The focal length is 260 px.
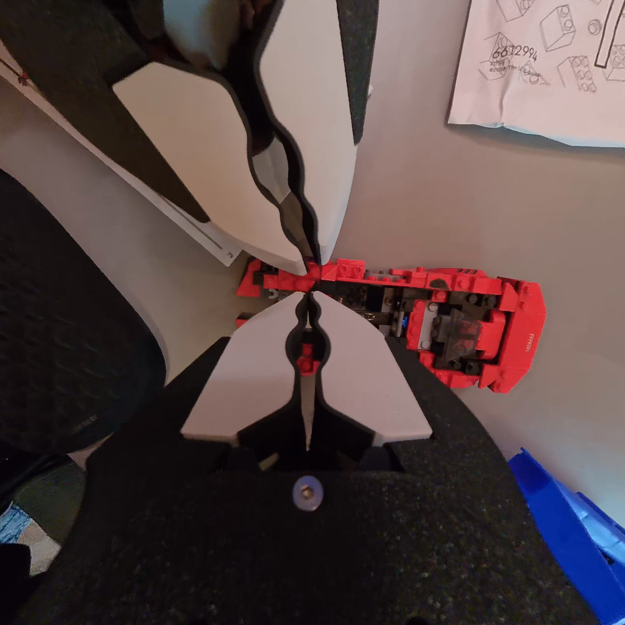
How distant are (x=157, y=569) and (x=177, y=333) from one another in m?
0.153

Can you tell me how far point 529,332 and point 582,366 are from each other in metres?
0.094

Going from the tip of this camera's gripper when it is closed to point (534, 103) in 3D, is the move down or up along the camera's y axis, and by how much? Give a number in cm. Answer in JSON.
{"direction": "up", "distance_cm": 10.0}

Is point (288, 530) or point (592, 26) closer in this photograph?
point (288, 530)

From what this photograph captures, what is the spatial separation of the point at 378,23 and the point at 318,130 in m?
0.102

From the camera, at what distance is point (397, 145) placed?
149 mm

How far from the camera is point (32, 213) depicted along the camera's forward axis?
0.147 m

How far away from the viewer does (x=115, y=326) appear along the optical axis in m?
0.160

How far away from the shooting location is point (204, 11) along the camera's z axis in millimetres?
76

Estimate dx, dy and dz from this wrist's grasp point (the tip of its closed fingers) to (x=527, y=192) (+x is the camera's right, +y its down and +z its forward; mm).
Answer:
(130, -62, 13)

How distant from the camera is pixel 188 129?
0.247 ft

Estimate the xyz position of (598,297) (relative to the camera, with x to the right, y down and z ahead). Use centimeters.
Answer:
(19.0, -1.0, 17.4)

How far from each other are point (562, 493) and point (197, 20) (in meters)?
0.258

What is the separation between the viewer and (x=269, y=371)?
0.265 feet

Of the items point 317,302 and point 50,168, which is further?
point 50,168

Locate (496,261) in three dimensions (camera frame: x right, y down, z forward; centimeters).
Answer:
(11.7, -3.3, 16.7)

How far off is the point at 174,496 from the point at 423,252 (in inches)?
6.56

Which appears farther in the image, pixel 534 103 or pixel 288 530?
pixel 534 103

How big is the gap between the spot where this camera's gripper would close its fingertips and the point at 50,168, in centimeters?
16.3

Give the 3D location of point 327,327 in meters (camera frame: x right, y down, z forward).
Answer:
(0.006, 0.006, 0.099)

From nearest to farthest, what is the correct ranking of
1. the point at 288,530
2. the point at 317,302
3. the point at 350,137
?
the point at 288,530, the point at 350,137, the point at 317,302

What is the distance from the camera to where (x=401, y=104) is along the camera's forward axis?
5.65 inches

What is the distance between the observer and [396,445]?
0.062 meters

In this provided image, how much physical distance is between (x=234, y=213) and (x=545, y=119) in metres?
0.171

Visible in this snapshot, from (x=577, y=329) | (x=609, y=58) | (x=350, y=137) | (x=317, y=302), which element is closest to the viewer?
(x=350, y=137)

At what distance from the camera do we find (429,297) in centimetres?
15.1

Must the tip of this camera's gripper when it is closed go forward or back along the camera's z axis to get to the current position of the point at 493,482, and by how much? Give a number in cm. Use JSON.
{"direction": "back", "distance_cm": 8.9}
